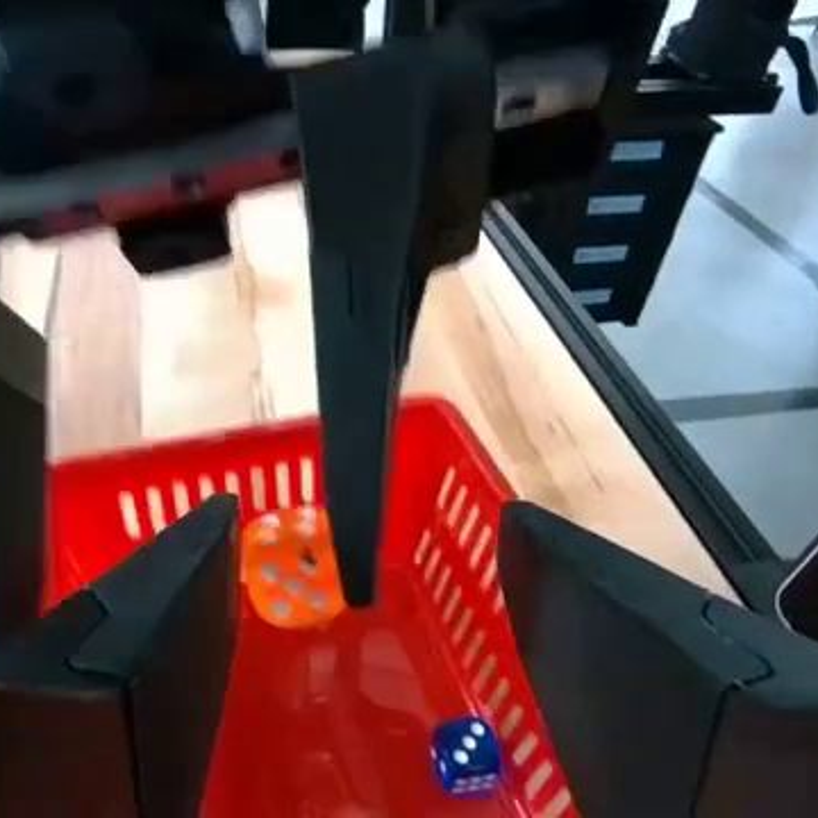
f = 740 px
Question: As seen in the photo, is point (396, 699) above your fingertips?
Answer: no

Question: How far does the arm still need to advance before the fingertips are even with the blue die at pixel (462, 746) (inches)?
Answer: 1.7

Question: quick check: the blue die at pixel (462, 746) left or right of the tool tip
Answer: right

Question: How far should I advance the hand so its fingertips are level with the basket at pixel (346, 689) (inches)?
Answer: 2.6

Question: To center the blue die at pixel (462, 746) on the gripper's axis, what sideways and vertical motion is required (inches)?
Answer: right by 1.1, down by 3.1

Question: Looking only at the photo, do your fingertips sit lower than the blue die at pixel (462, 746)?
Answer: no

